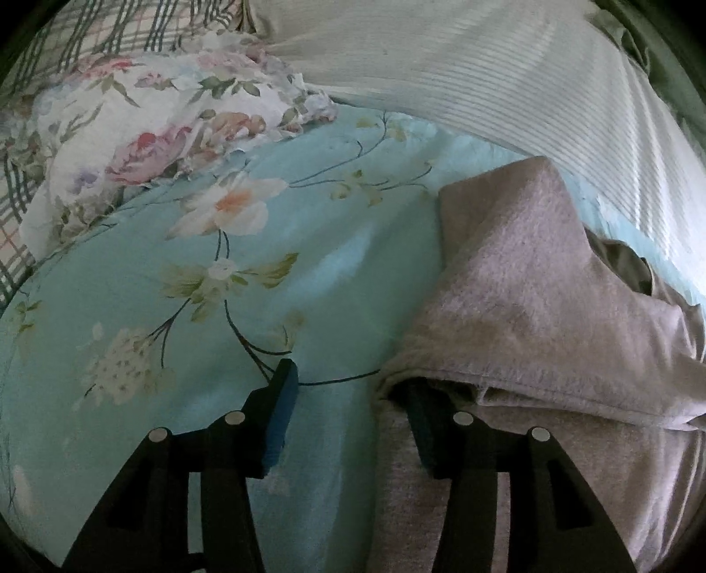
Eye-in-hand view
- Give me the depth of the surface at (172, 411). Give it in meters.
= 0.094
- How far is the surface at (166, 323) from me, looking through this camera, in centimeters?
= 12.2
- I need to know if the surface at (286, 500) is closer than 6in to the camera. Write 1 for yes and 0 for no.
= 1
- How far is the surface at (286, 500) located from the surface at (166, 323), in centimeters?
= 10.4
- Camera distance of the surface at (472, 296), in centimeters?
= 11.7
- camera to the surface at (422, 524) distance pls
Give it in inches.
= 3.0
